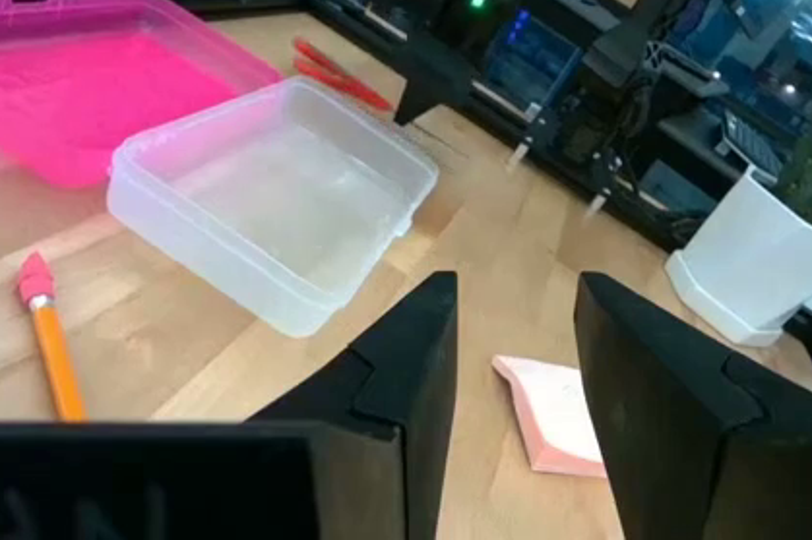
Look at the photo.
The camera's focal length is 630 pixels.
Operator check: the orange pencil left or right of TCP? -> left
How far in the gripper's pointing direction does the orange pencil lie beyond the fingertips (cm)? A rough figure will do. -> 14 cm
Would the gripper still be short of the pink eraser at [545, 384] after advancing 50 cm in the direction it points? Answer yes or no. -> no
